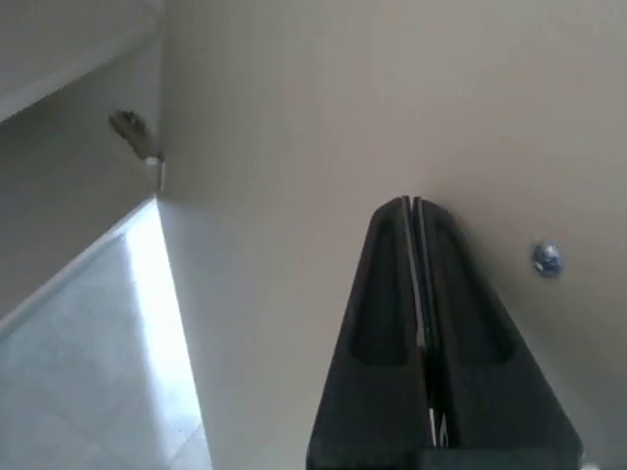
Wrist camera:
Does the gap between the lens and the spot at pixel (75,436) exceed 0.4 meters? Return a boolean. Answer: True
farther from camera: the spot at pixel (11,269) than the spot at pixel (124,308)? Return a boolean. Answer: False
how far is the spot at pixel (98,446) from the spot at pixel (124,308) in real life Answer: 0.187 meters
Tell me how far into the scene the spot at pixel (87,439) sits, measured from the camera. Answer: 0.660 meters
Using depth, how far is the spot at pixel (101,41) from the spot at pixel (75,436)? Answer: 0.495 meters
